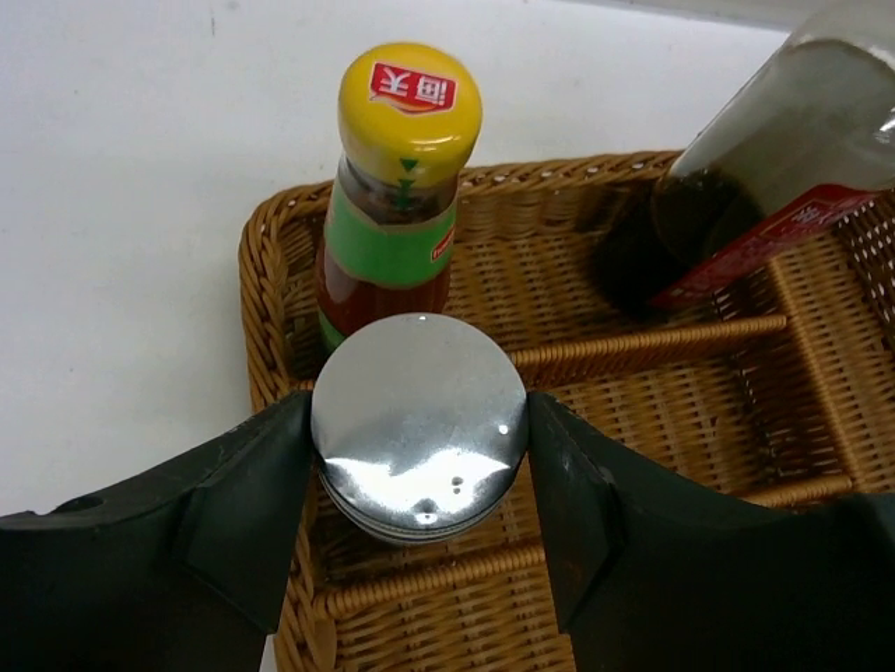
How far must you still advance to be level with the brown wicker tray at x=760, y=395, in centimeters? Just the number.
9.0
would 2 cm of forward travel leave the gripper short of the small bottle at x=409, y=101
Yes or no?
Yes
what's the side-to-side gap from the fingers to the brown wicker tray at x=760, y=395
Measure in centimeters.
18.8 right
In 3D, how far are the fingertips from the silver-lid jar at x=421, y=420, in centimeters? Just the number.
1.7
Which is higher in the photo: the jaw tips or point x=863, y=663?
The jaw tips
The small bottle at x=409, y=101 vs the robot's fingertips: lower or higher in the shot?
Higher
